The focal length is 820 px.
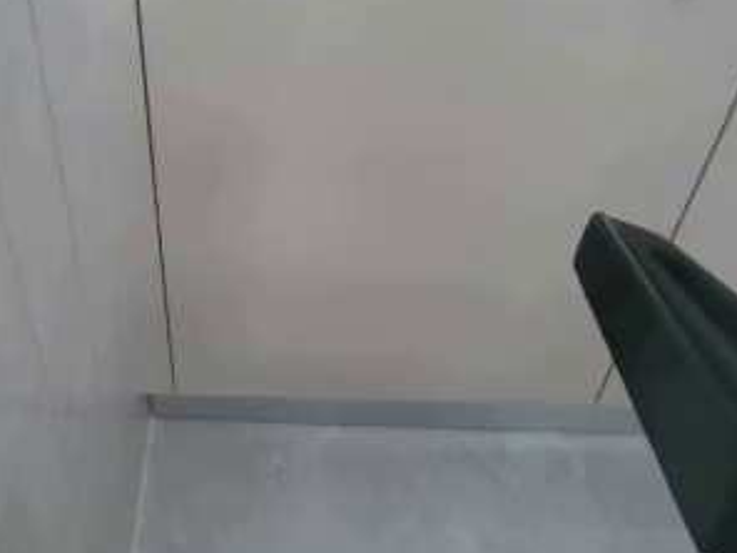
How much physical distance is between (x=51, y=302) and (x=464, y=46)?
30.3 cm

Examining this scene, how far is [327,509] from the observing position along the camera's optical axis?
2.630ft

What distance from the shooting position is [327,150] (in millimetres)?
575

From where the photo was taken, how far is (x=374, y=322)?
70.2cm

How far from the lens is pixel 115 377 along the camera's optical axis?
60.1cm

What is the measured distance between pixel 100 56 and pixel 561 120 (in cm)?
31.1

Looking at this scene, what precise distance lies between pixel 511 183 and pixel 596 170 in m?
0.059

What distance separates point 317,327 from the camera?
0.698 meters

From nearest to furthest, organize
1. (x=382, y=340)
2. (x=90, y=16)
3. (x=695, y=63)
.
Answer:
(x=90, y=16) → (x=695, y=63) → (x=382, y=340)

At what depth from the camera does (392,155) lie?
0.583m

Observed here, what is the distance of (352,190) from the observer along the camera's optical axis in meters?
0.602

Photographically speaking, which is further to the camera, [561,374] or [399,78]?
[561,374]

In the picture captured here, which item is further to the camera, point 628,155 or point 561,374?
point 561,374

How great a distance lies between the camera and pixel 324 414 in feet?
2.880

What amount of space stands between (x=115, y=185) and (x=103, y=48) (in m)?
0.098

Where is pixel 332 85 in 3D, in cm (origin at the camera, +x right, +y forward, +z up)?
(-2.6, 53.8, 12.6)

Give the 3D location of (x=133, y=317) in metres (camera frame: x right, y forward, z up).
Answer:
(-0.195, 0.647, -0.034)

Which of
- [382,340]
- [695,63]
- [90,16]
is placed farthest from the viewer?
[382,340]

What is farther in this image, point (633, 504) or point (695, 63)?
point (633, 504)

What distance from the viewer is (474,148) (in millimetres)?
588

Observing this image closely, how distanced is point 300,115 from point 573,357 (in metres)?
0.355

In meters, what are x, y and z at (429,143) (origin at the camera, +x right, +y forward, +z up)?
(0.039, 0.580, 0.093)

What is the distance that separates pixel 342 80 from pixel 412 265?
179 millimetres
